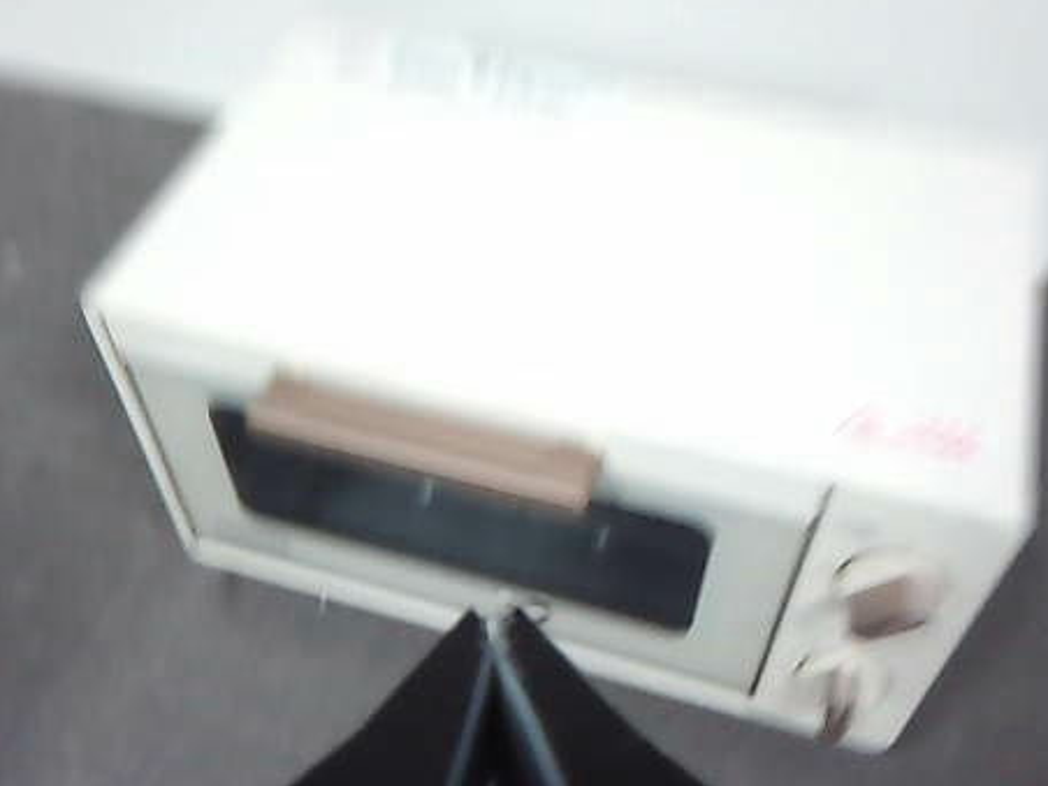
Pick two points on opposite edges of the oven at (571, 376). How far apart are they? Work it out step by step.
True span ~ 36.0 cm
Opposite edges: (90, 281), (1036, 469)
Span in pixels = sqrt((1036 - 90)**2 + (469 - 281)**2) = 964 px
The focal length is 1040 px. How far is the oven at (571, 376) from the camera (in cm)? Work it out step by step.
Depth = focal length * true span / span in pixels = 1040 * 36.0 / 964 = 38.8 cm
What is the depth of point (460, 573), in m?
0.489
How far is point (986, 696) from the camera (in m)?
0.523
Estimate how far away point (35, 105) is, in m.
0.844
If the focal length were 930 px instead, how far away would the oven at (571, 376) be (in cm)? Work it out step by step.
Depth = focal length * true span / span in pixels = 930 * 36.0 / 964 = 34.7 cm
